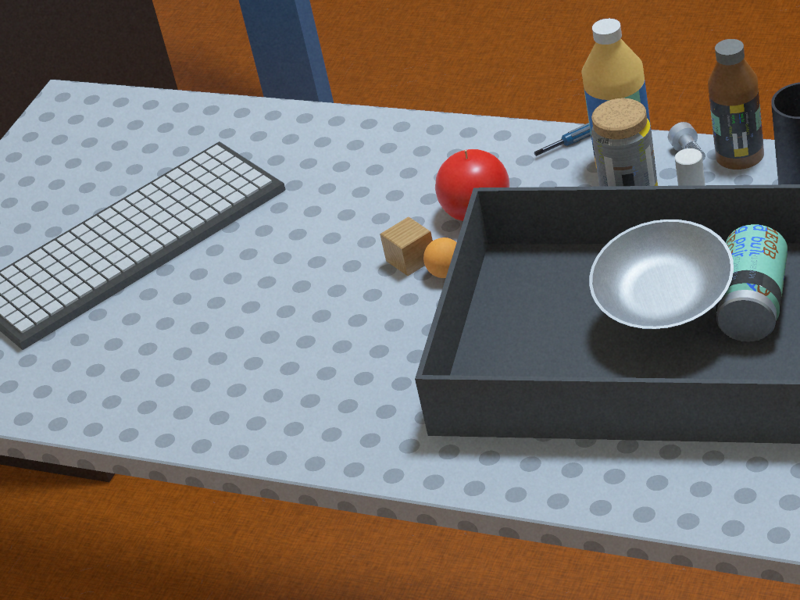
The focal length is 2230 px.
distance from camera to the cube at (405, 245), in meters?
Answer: Approx. 2.35 m.
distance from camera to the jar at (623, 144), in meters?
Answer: Approx. 2.31 m.
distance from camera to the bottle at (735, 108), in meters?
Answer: Approx. 2.37 m.
